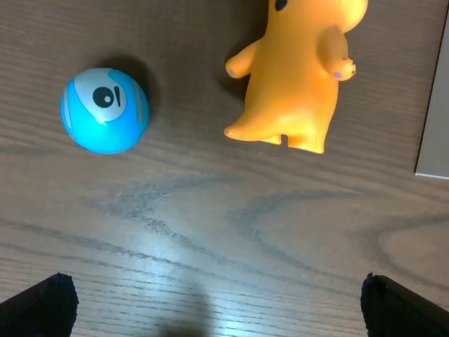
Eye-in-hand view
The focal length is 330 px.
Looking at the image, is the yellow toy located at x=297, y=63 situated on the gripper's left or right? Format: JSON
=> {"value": "right"}
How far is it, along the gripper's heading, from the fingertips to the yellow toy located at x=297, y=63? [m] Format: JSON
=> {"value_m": 0.145}
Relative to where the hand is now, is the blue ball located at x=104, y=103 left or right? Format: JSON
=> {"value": "left"}
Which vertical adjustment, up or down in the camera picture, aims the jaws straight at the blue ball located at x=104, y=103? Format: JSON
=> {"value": "up"}
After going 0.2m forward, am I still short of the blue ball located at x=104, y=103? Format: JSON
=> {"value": false}
